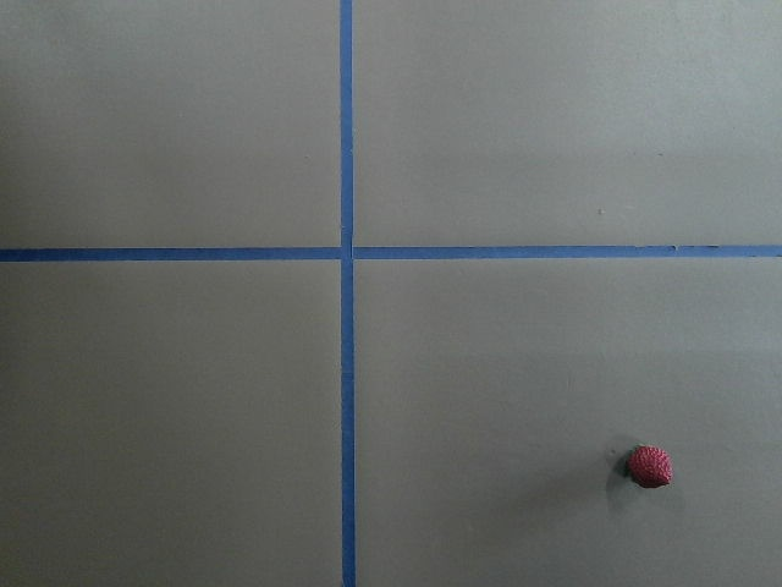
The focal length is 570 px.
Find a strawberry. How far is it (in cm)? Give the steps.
Position in the image: (650, 470)
Edge pixels: (649, 446), (649, 487)
Size in pixels = 487 − 446 = 41 px
True size ≈ 2.9 cm
Distance = focal length × true size / size in pixels = 570 × 2.9 / 41 = 40.3 cm
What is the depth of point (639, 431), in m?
0.447
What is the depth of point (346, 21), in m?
0.471
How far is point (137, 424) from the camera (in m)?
0.435
